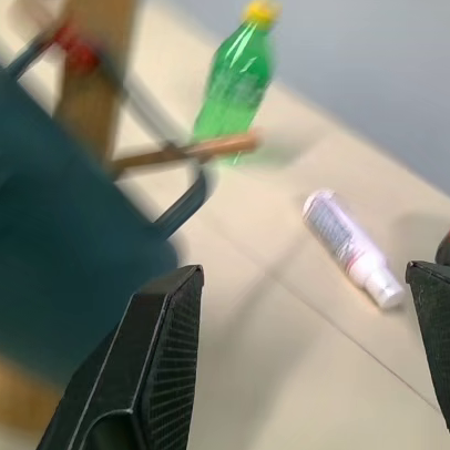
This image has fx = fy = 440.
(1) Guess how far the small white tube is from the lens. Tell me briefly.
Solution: Maybe 0.377m.
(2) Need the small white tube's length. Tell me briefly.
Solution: I'd guess 0.132m.
